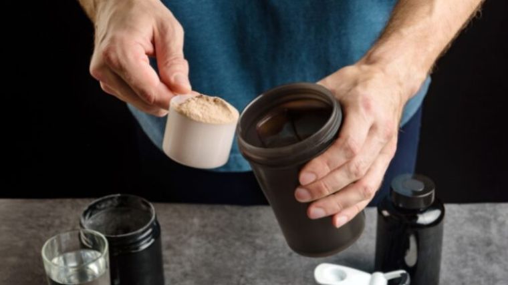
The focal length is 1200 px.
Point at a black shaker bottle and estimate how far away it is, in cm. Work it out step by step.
Location: (286, 153)
Edge pixels: (278, 87), (317, 256)
Span in pixels = √((317 − 278)² + (256 − 87)²) = 173 px
True span ≈ 16.5 cm
Depth = focal length × true span ÷ span in pixels = 1200 × 16.5 ÷ 173 = 114.5 cm
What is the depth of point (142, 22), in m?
1.286
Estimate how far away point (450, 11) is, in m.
1.389
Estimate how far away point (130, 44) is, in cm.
125.1
